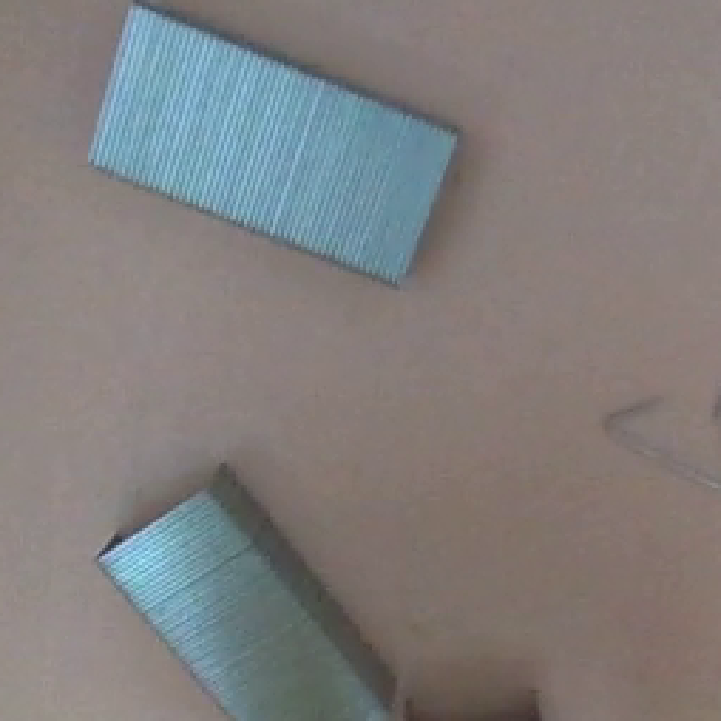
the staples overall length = 26 millimetres
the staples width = 12 millimetres
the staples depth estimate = 82 millimetres
